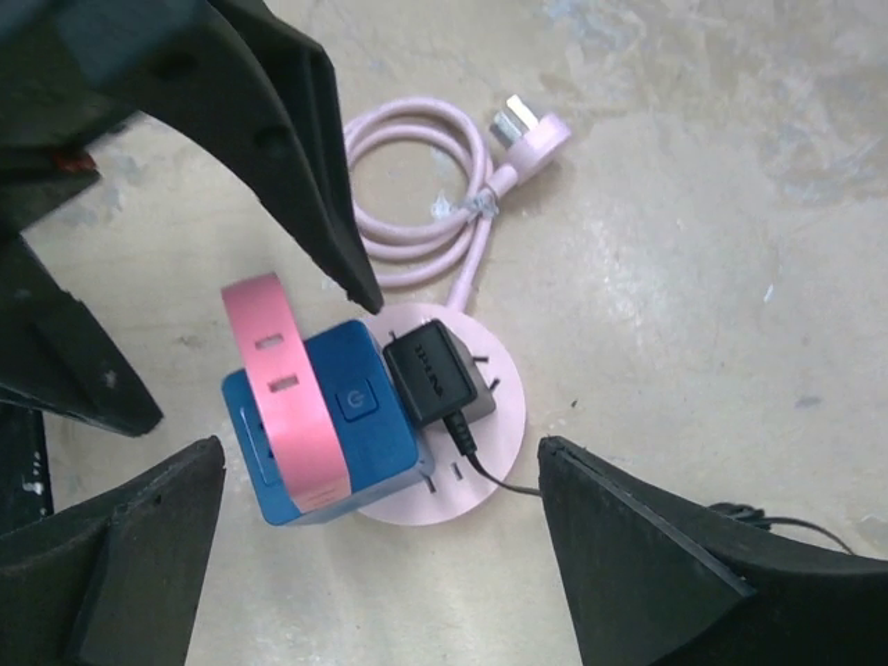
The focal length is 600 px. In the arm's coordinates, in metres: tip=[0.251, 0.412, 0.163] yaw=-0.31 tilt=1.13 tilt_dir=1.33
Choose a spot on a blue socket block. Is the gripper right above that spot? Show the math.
Blue socket block: pixel (387, 457)
Where the gripper would land: (403, 468)
Gap right in the picture ≈ -0.005 m
Gap up in the picture ≈ 0.004 m
Picture right, in the arm's axes = (cos(yaw), sin(yaw)) = (cos(-0.31), sin(-0.31)) = (0.952, -0.305)
Picture up, in the arm's axes = (-sin(yaw), cos(yaw)) = (0.305, 0.952)
Move = gap right × picture right + gap up × picture up = -0.005 × (0.952, -0.305) + 0.004 × (0.305, 0.952) = (-0.004, 0.005) m
Goal = tip + move = (0.251, 0.412) + (-0.004, 0.005) = (0.247, 0.417) m
Distance to move = √((-0.004)² + 0.005²) = 0.006 m
Lined up (within 0.02 m)? 0.006 < 0.02, so yes
